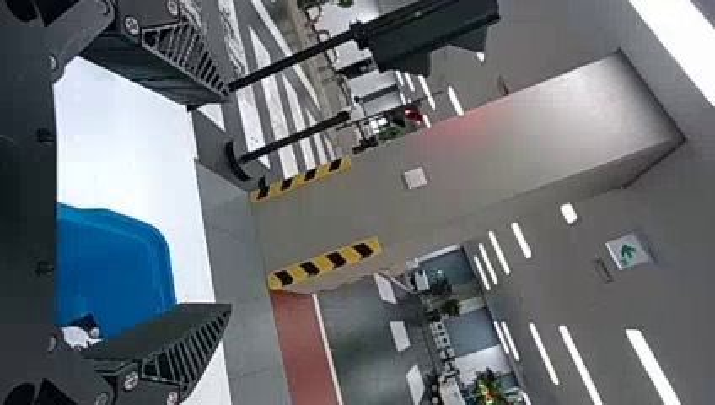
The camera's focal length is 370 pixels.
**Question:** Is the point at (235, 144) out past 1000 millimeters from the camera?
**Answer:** Yep

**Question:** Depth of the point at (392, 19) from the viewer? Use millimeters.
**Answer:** About 1950 millimeters

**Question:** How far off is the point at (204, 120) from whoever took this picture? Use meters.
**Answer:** About 2.452 meters

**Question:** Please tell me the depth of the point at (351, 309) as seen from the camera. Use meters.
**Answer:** About 4.494 meters

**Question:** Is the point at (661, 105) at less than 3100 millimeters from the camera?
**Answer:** Yep

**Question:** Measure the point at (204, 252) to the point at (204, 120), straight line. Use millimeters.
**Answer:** About 2164 millimeters

